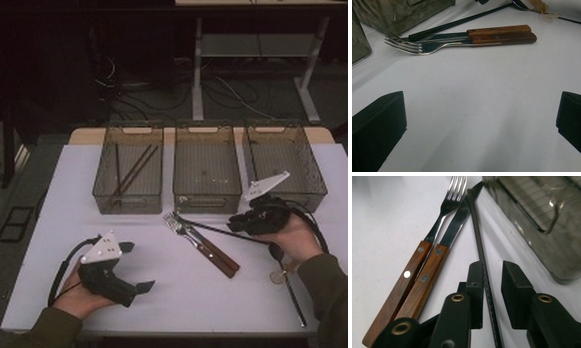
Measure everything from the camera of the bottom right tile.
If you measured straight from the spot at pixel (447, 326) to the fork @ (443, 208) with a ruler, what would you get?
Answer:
154 millimetres.
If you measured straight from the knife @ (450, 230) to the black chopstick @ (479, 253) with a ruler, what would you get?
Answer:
39 millimetres.
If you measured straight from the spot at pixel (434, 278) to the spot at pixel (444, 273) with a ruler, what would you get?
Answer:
13 millimetres.
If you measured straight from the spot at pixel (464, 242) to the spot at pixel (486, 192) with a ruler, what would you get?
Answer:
72 millimetres.
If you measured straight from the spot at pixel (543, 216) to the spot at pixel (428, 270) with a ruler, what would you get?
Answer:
101 millimetres.
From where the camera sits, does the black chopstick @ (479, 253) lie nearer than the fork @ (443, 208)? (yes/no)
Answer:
Yes.
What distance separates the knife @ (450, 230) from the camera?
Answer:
161 millimetres.
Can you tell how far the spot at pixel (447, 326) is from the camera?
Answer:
51 millimetres.
